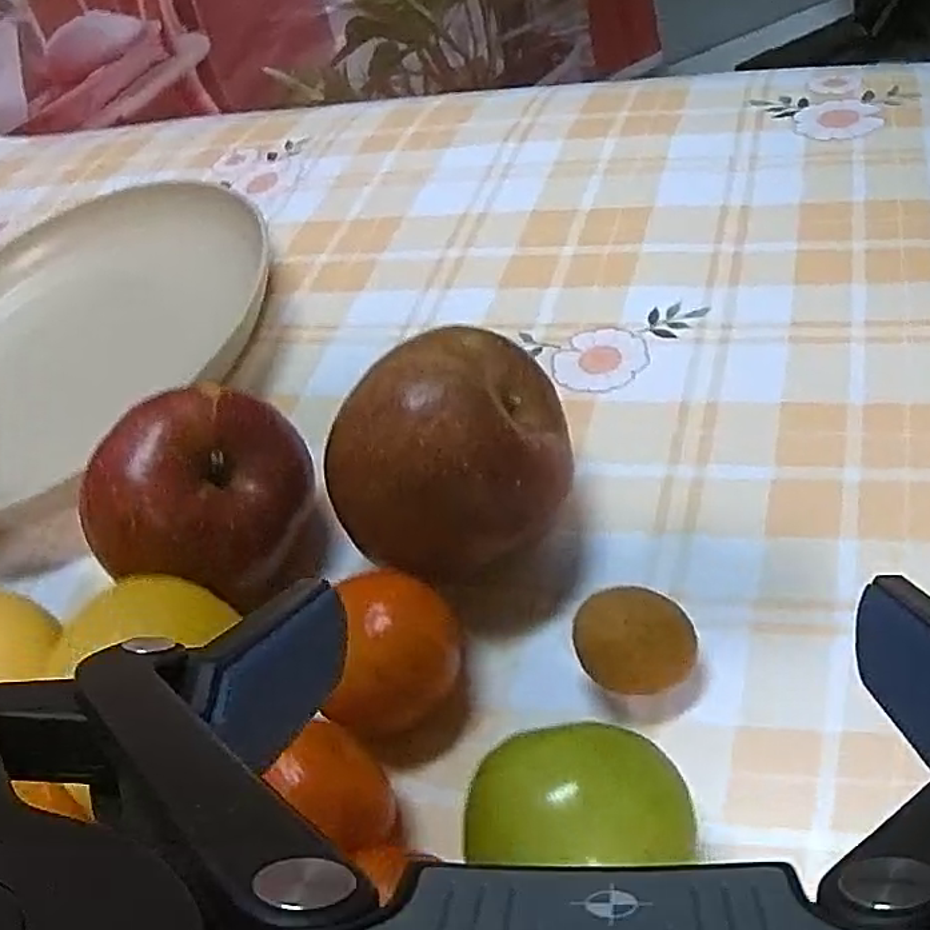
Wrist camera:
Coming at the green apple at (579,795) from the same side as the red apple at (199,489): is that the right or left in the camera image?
left
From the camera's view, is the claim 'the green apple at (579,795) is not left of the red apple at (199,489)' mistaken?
no
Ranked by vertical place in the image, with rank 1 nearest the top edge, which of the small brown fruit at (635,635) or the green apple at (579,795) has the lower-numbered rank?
the small brown fruit
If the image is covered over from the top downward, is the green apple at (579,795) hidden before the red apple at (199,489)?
no
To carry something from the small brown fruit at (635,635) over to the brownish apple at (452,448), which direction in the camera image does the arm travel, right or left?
left
